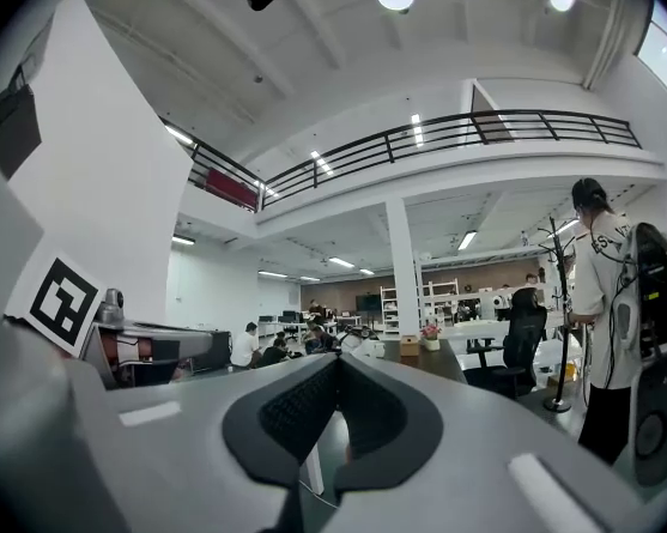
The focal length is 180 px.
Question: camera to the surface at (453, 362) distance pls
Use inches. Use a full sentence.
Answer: In camera coordinates, the surface at (453, 362) has a depth of 33.4 in.

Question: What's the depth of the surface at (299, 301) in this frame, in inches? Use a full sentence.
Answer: Along the camera's viewing axis, the surface at (299, 301) is 242.0 in out.

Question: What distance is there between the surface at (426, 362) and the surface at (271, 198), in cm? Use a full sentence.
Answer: The direct distance between the surface at (426, 362) and the surface at (271, 198) works out to 356.0 cm.

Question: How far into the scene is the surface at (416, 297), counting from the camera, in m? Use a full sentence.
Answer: The surface at (416, 297) sits 1.652 m from the camera.

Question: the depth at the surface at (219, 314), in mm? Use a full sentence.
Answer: The distance between the lens and the surface at (219, 314) is 3314 mm.

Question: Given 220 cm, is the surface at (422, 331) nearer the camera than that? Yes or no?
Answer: yes

